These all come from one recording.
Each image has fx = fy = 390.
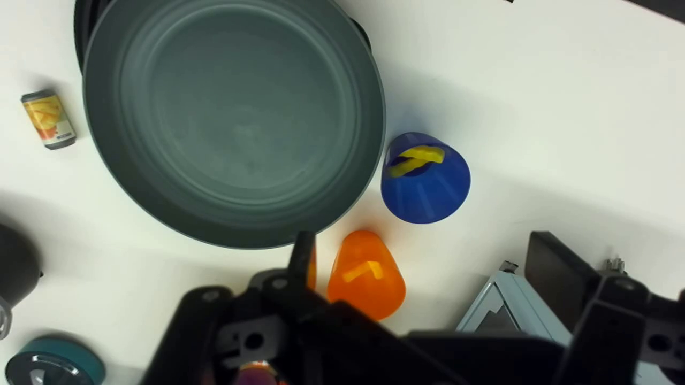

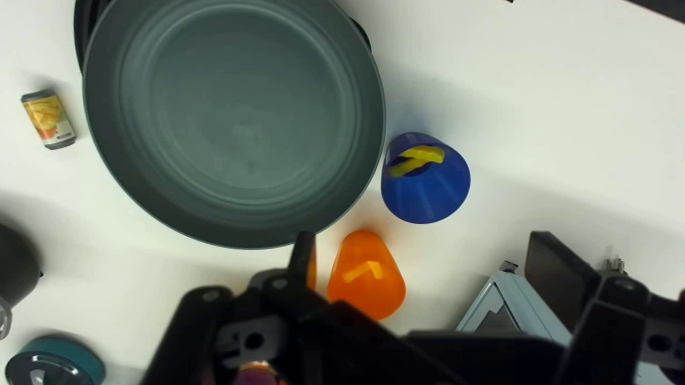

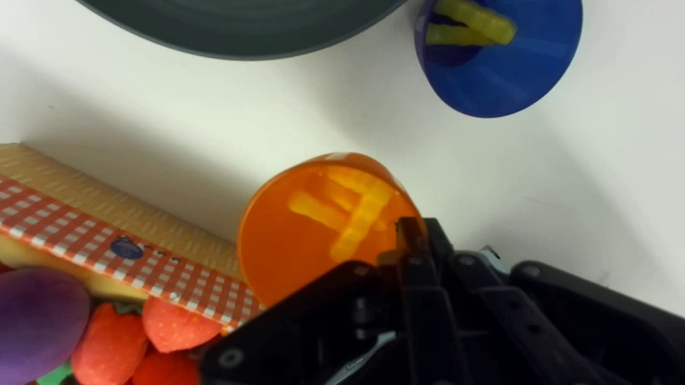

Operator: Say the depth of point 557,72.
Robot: 20.1cm
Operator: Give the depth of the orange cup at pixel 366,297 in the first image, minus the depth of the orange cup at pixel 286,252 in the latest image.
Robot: 22.0cm
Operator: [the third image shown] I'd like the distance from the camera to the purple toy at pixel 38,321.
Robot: 20.8cm
